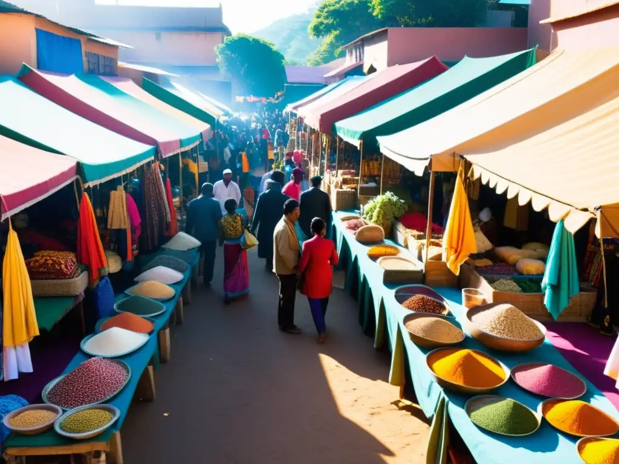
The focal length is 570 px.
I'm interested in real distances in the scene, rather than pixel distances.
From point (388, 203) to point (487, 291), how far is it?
10.1ft

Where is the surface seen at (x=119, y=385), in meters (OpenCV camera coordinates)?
(-1.43, 1.16, 4.32)

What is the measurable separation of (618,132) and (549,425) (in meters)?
2.29

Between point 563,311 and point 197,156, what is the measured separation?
1000 cm

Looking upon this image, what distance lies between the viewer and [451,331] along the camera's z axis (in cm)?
473

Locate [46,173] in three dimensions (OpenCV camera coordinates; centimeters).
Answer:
(-220, -49, 479)

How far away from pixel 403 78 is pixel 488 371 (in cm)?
886

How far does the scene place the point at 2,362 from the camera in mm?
4242

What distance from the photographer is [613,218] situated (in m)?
3.14

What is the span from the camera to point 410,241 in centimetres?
732

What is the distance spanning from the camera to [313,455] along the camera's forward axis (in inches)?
179

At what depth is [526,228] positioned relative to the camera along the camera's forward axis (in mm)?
7148

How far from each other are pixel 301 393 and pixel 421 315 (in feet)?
4.63

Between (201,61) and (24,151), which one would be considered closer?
(24,151)

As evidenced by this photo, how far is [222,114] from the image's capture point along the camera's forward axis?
21281 mm

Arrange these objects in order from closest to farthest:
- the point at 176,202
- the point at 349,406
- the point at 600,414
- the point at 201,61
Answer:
the point at 600,414 < the point at 349,406 < the point at 176,202 < the point at 201,61

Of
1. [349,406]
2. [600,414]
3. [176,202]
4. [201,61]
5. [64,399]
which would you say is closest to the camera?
[600,414]

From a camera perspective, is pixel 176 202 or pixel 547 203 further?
pixel 176 202

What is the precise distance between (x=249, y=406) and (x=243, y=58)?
3699cm

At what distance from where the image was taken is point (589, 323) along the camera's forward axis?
16.9ft

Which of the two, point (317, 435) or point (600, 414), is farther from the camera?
point (317, 435)

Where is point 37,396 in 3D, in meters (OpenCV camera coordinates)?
(-2.02, 1.22, 4.25)

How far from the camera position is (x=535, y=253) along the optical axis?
6184mm
